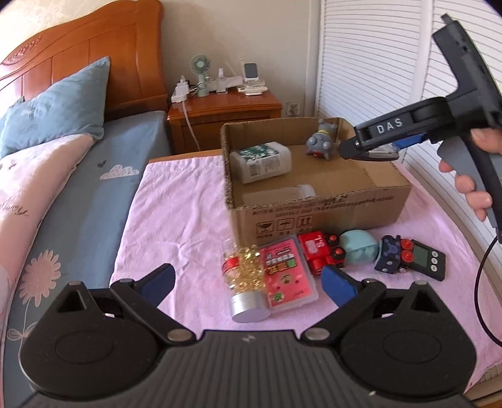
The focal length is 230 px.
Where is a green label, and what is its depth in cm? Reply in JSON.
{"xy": [256, 152], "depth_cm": 35.7}
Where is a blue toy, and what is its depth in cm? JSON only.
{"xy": [392, 253], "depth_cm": 25.1}
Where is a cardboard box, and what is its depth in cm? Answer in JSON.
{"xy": [314, 213], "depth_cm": 26.7}
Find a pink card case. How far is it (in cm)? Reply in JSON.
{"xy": [287, 276], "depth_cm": 25.0}
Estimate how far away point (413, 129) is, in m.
0.137
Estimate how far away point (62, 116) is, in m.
0.671
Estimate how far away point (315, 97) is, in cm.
125.8
